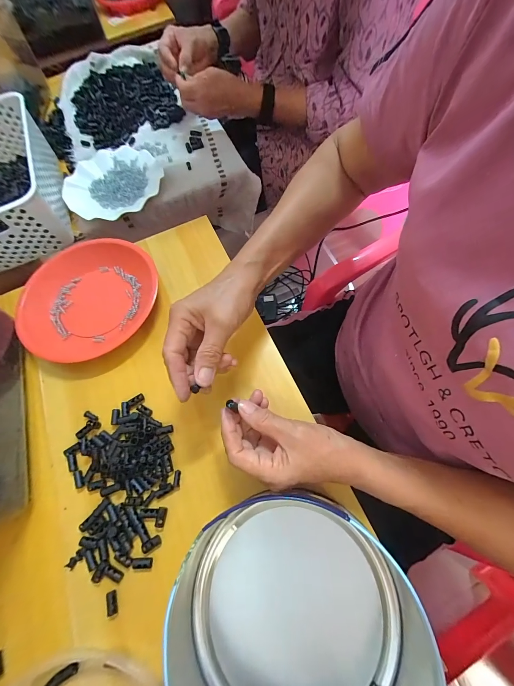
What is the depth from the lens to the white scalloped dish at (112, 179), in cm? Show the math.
Edges: (63, 183), (160, 183)
Physical size across the view ≈ 19.2 cm
Size in the image = 160 - 63 = 97 px
Focal length ≈ 280 px
Depth = focal length · physical size / size in the image = 280 · 19.2 / 97 = 55.4 cm
